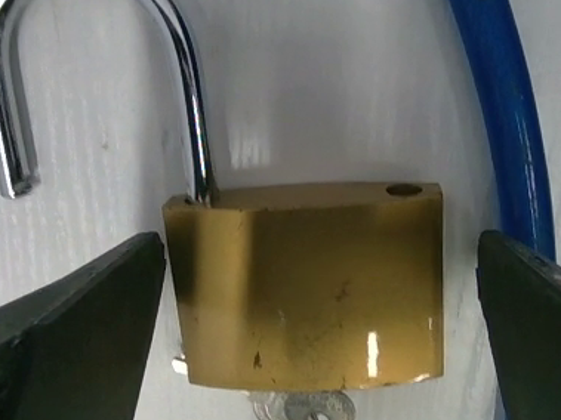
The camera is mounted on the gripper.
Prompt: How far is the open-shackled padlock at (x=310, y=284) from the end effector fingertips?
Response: 0.6 in

